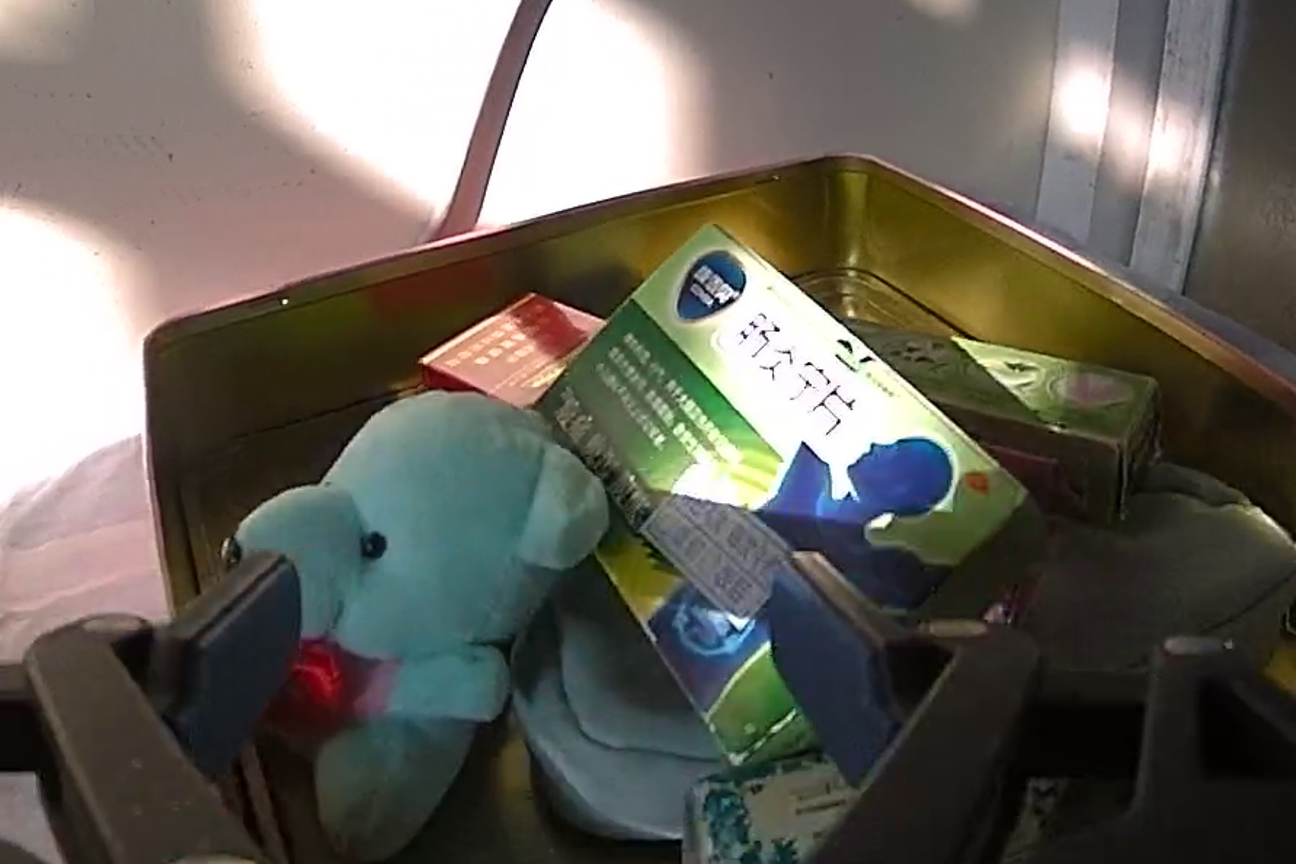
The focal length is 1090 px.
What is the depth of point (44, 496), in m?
0.392
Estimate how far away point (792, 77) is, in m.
0.495
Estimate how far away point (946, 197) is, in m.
0.396
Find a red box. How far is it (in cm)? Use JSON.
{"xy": [521, 348], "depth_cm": 37.1}
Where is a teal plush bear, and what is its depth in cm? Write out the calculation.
Position in the image: (456, 512)
Edge pixels: (255, 510), (508, 684)
Apparent size = sqrt((508 - 255)^2 + (684 - 510)^2) = 307 px
Physical size ≈ 6.8 cm
Depth = focal length * physical size / apparent size = 1090 * 6.8 / 307 = 24.1 cm
